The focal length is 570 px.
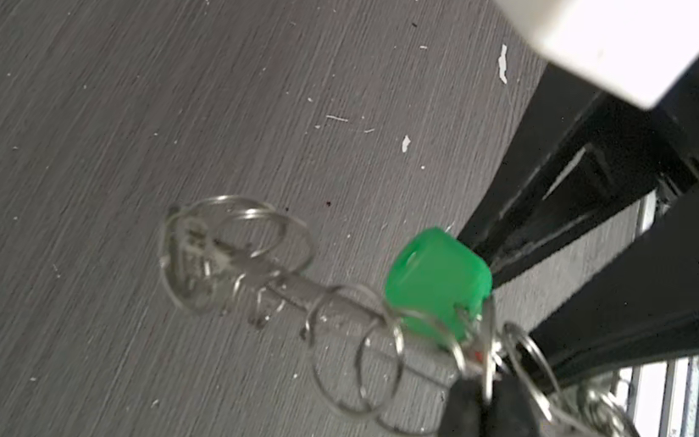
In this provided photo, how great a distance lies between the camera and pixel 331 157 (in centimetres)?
45.3

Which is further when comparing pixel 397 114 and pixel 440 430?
pixel 397 114

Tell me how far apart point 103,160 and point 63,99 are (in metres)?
0.051

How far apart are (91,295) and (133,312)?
2.7 cm

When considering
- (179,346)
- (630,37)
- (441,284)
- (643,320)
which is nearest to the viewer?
(630,37)

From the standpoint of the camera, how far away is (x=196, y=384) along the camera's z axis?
1.402 feet

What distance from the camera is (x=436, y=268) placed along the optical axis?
5.55 inches

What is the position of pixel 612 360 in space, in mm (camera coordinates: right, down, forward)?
(60, 30, 128)

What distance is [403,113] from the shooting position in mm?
461

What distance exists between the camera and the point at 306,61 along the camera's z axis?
46.2 cm

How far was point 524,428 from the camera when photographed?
0.084 m

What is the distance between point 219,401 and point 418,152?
206 mm

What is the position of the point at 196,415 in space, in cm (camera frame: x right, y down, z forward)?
(-8.9, 11.0, 42.5)

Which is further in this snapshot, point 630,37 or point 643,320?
point 643,320

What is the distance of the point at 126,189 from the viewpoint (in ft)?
1.449

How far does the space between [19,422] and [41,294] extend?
0.220ft

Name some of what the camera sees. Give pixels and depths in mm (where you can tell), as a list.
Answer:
- silvery key (193, 258)
- green tag (437, 279): 139 mm

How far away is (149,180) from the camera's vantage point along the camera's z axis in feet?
1.455
